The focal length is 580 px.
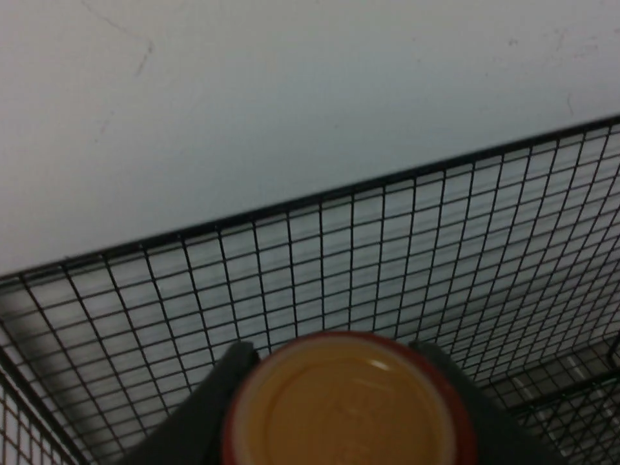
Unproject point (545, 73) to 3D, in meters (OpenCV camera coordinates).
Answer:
(0.091, -0.061, 0.226)

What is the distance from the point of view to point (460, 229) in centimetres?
28.2

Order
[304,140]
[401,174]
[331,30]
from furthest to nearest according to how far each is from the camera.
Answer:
[401,174] > [304,140] > [331,30]

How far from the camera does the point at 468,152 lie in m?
0.24

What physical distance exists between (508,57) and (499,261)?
13.2cm

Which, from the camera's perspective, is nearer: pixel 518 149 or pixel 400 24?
pixel 400 24

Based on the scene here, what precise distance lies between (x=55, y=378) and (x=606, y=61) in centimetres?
25.9

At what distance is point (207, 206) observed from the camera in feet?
0.69

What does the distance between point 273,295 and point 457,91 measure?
11.8cm

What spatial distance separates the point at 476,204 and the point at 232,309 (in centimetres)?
12.2

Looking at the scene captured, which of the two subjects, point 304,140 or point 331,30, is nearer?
point 331,30

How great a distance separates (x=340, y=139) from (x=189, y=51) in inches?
2.53

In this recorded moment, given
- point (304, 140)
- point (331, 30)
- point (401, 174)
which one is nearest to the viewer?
point (331, 30)

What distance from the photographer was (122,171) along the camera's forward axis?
189 millimetres

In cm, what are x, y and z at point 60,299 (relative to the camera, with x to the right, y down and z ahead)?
(-9.2, 2.5, 21.8)

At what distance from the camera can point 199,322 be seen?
0.26 metres

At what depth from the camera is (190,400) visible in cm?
9.1

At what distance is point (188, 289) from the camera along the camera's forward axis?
9.44 inches

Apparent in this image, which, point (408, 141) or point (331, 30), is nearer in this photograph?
point (331, 30)

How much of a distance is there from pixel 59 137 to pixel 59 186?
1.8 centimetres

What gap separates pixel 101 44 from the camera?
0.530ft

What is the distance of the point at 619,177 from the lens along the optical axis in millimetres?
299

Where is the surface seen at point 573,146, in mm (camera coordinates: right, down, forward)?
(120, -39, 266)
